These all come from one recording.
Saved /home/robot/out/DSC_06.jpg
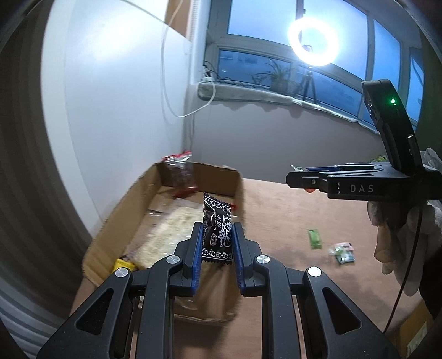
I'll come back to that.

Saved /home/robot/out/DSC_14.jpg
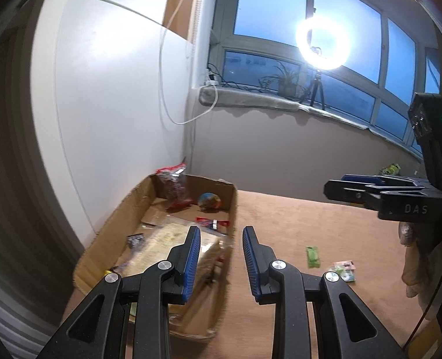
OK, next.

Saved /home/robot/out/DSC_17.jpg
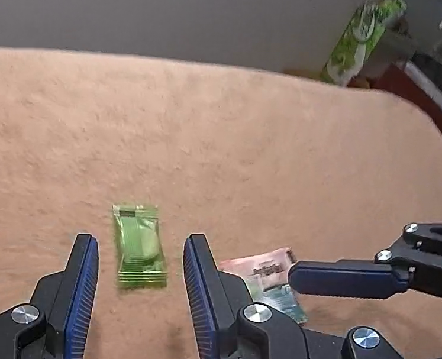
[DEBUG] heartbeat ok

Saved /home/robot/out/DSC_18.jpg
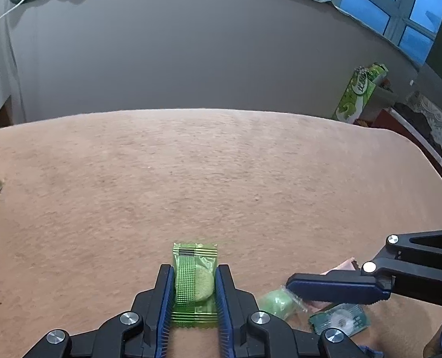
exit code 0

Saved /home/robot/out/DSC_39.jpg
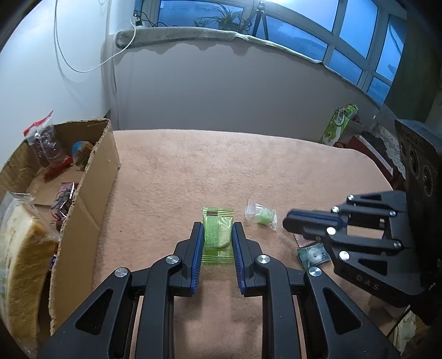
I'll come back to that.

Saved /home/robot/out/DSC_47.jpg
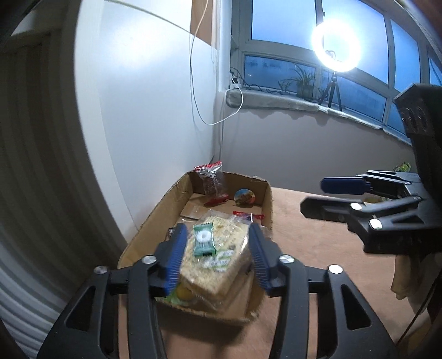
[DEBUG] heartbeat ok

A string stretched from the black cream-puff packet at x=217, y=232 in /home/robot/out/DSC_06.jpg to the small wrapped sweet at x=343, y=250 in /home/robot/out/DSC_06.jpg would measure 29 centimetres.
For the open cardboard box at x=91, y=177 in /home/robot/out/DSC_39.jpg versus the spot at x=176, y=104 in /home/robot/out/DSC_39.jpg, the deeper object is the spot at x=176, y=104 in /home/robot/out/DSC_39.jpg.
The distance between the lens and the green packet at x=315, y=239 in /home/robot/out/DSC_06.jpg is 26 centimetres.
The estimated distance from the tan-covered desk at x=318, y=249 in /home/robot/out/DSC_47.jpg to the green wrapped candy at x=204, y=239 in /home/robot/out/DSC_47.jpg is 22 centimetres.
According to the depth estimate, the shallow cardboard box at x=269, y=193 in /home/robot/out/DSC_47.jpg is 30 centimetres from the camera.
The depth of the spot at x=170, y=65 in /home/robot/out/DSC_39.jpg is 49 centimetres.
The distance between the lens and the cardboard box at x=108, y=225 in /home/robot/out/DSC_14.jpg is 21 centimetres.
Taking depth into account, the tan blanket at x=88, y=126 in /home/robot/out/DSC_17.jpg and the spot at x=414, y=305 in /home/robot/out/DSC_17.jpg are 27 centimetres apart.
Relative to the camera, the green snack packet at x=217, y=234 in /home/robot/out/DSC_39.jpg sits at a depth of 12 centimetres.
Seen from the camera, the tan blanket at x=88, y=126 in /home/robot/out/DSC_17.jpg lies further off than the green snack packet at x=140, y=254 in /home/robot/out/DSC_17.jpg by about 4 centimetres.
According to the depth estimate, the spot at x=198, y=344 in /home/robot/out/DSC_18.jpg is 10 centimetres from the camera.
